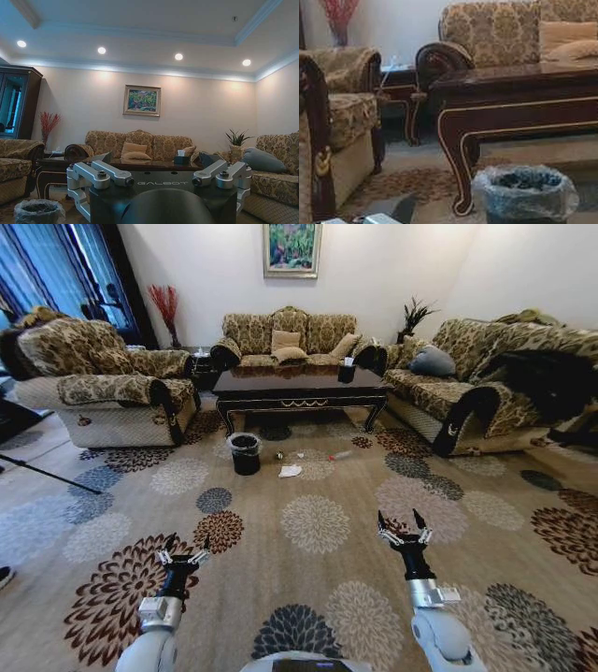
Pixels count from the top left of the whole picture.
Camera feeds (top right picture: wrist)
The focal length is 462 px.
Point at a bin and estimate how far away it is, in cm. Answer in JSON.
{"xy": [523, 200], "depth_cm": 114.4}
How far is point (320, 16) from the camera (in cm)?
372.8
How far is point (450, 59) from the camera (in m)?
2.899
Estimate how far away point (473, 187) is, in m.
1.245
